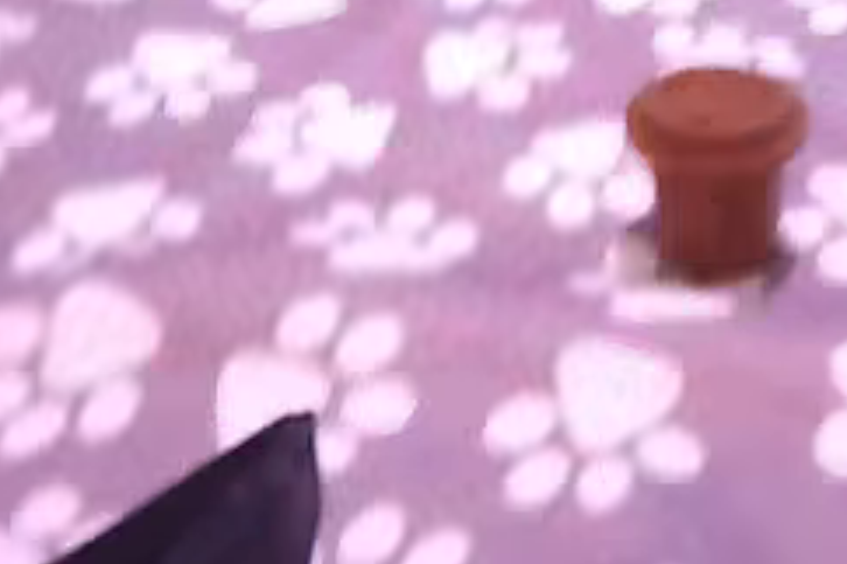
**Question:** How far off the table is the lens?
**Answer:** 17.5 cm

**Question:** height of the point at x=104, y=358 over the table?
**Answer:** 0.0 cm

